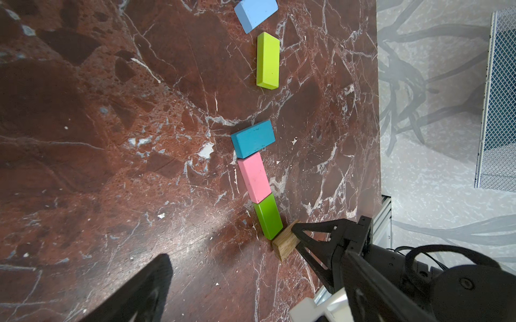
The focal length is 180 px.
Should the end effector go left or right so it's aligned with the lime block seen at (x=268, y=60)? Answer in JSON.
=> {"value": "right"}
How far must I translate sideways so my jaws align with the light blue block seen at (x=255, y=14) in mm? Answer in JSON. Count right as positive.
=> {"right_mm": -2}
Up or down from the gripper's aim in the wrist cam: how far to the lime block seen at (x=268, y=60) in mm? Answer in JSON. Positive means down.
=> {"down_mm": -90}
